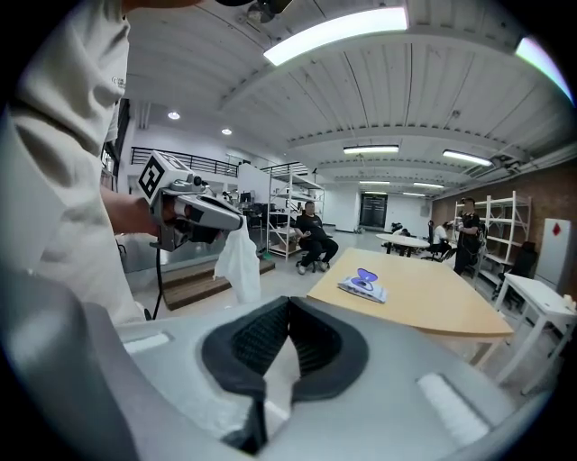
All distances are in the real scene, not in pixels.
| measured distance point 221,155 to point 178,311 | 358.5 inches |
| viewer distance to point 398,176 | 181.8 inches |
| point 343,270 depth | 32.4 inches |
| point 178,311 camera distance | 45.9 inches |
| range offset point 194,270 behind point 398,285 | 47.3 inches |
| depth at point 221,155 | 298.0 inches |
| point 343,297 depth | 21.2 inches |
